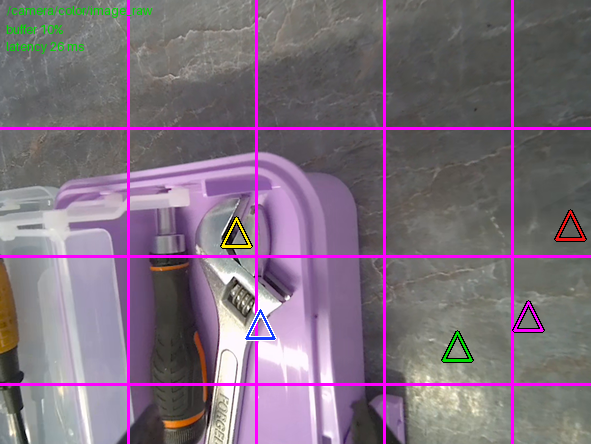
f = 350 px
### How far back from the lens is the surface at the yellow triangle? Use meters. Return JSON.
{"answer_m": 0.188}

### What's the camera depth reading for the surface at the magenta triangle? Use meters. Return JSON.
{"answer_m": 0.155}

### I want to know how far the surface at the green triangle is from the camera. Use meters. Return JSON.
{"answer_m": 0.167}

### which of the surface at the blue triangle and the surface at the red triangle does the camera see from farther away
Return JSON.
{"answer": "surface at the blue triangle"}

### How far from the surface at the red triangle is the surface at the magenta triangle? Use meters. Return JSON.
{"answer_m": 0.037}

